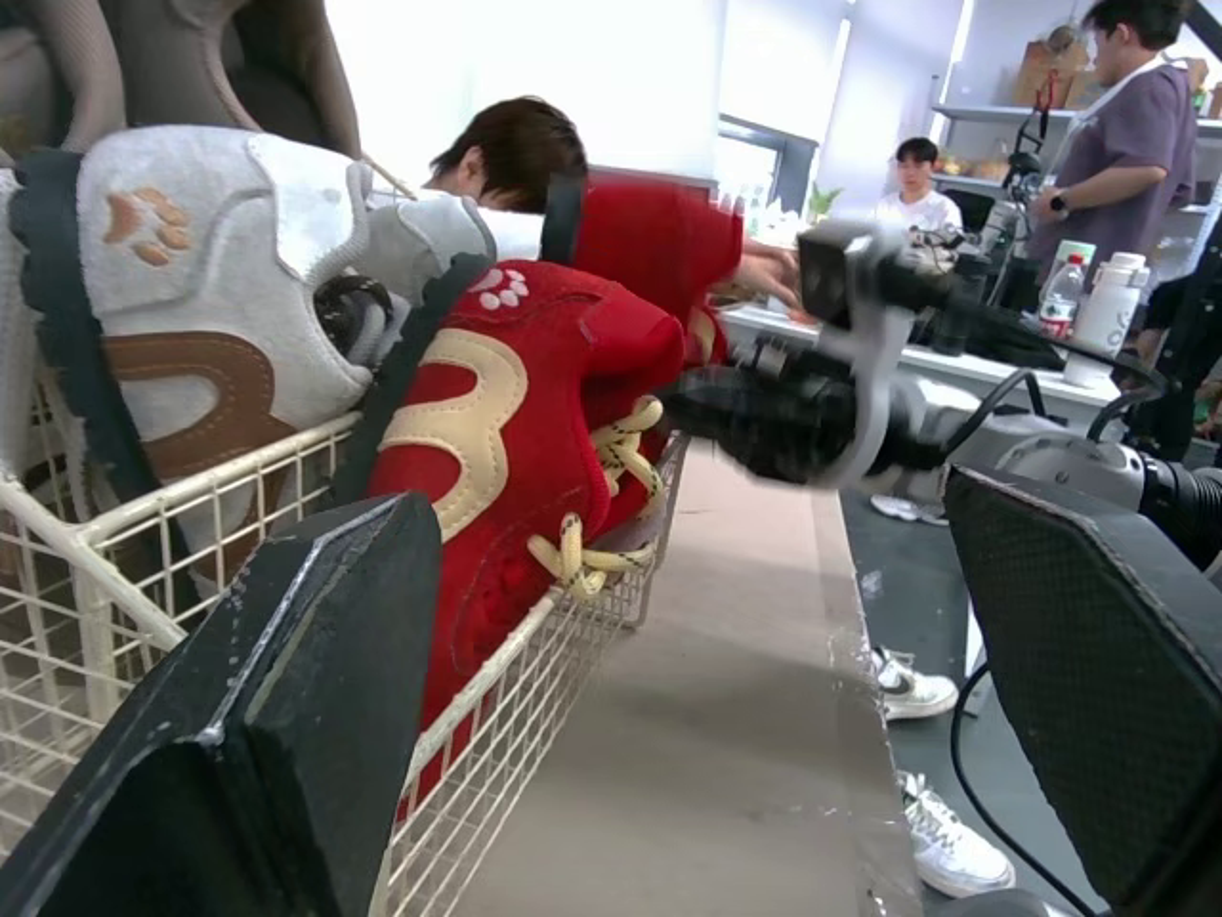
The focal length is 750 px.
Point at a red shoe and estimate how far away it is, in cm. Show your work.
Pixel: (548, 354)
Edges: (488, 657), (550, 264)
Size in the image = sqrt((550 - 488)^2 + (657 - 264)^2) = 398 px
Physical size: about 11.1 cm
Distance = focal length * physical size / size in the image = 750 * 11.1 / 398 = 20.9 cm
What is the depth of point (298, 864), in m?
0.06
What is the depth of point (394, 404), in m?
0.20
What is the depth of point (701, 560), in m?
0.44
